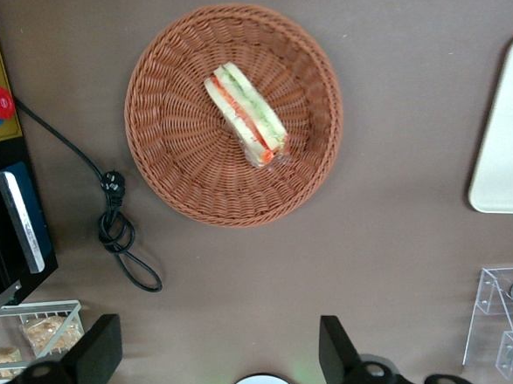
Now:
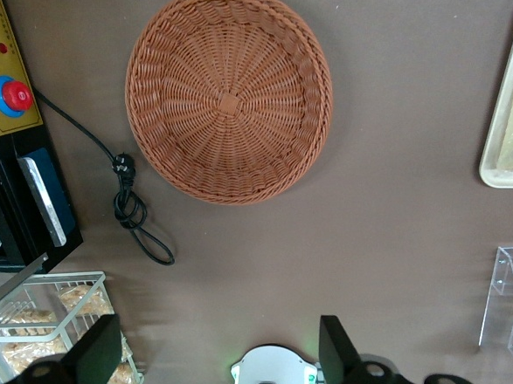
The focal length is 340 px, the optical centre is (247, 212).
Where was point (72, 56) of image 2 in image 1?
[63, 64]
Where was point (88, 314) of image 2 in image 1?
[58, 349]
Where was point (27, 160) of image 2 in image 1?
[6, 174]
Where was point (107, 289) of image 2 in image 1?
[82, 320]
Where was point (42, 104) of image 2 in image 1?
[22, 113]
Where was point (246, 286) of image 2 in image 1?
[238, 313]
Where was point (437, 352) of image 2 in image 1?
[425, 373]
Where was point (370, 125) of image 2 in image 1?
[371, 150]
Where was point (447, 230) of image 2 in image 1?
[438, 253]
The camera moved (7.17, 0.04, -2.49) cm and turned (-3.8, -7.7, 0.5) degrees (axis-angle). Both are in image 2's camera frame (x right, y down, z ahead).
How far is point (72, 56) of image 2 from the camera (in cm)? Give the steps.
In image 1: (63, 64)
Lens distortion: small
Corrected for the turn = (63, 64) rotated by (3.8, 7.7, -0.5) degrees = (113, 48)
Parallax in x = 113 - 72 = 41 px
Pixels from centre = 113 - 247 = -134 px
Depth = (focal length * move right - pixels from centre * move ahead) / parallax = (340 * 7.17 - (-134) * (-2.49)) / 41 = (2437.8 - 333.66) / 41 = 2104.14 / 41 = 51.3 cm
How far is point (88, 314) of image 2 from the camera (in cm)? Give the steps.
In image 1: (58, 349)
Lens distortion: small
Corrected for the turn = (58, 349) rotated by (3.8, 7.7, -0.5) degrees = (118, 317)
Parallax in x = 118 - 88 = 30 px
Pixels from centre = 118 - 247 = -129 px
Depth = (focal length * move right - pixels from centre * move ahead) / parallax = (340 * 7.17 - (-129) * (-2.49)) / 30 = (2437.8 - 321.21) / 30 = 2116.59 / 30 = 70.6 cm
